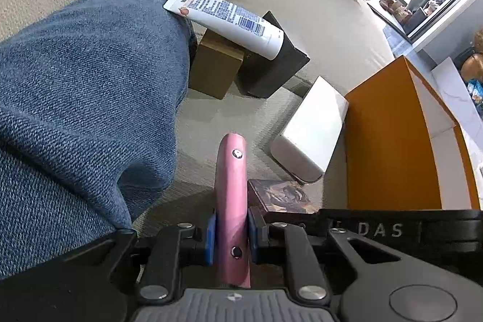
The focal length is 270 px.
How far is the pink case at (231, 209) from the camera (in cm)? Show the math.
Physical size ~ 1.7 cm
Edge pixels: (216, 210), (247, 209)
Size in the image = sqrt((247 - 216)**2 + (210 - 209)**2) = 31 px
Distance = focal length * physical size / size in the image = 270 * 1.7 / 31 = 14.8 cm
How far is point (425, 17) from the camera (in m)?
2.331
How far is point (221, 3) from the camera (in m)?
0.233
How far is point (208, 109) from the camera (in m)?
0.268
